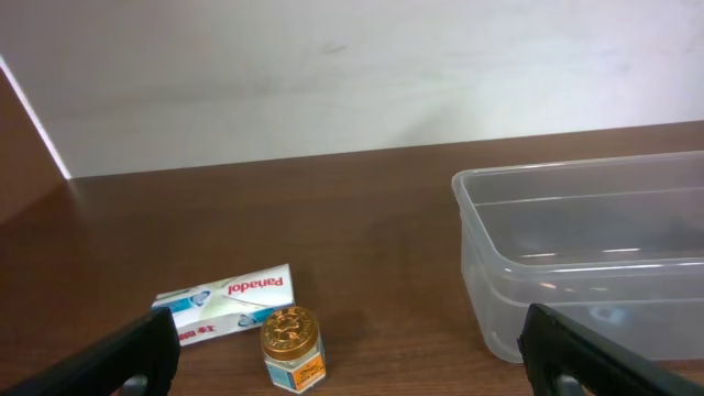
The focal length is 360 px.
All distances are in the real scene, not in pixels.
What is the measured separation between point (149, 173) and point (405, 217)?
490mm

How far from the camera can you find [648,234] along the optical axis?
1.072 ft

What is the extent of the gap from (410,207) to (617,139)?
1.252ft

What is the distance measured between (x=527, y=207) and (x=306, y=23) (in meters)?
0.41

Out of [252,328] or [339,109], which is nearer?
[252,328]

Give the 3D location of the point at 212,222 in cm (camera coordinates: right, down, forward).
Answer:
(-18.8, 3.2, 47.5)

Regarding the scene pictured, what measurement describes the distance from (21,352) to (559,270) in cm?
43.9

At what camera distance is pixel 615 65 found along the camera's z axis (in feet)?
1.83

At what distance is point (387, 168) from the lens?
0.56 metres

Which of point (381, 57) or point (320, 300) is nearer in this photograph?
point (320, 300)

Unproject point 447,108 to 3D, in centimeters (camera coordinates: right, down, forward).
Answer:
(15.5, -15.0, 59.2)

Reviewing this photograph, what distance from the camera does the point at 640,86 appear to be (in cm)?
57.1

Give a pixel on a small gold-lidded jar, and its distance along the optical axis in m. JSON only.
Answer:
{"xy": [293, 347], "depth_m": 0.233}

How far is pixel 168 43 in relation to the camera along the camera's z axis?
0.55 metres

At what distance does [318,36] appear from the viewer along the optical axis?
0.54m

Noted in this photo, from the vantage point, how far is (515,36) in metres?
0.54

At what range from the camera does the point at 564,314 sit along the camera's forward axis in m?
0.21

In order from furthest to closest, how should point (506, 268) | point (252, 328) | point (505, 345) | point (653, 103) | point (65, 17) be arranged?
point (653, 103) > point (65, 17) > point (252, 328) > point (505, 345) > point (506, 268)
